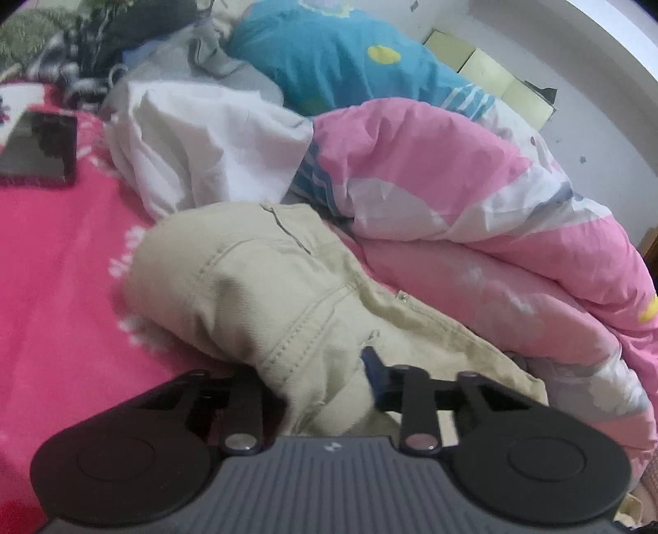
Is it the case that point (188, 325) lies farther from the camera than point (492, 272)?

No

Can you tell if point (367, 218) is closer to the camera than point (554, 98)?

Yes

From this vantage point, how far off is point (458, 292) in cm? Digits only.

34.2

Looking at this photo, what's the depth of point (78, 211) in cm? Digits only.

14.0

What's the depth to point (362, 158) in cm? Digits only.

34.7

